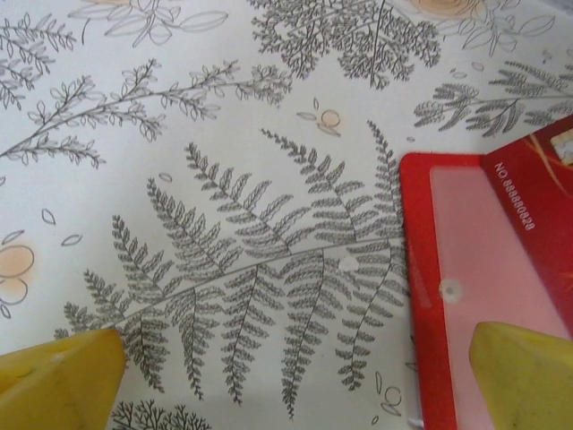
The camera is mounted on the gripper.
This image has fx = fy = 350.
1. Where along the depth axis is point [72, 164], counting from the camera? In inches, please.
5.0in.
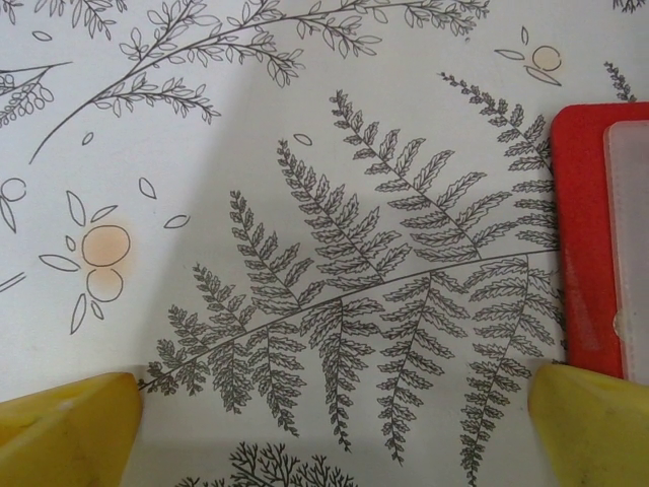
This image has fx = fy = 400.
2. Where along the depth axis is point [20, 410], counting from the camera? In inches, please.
2.9in.
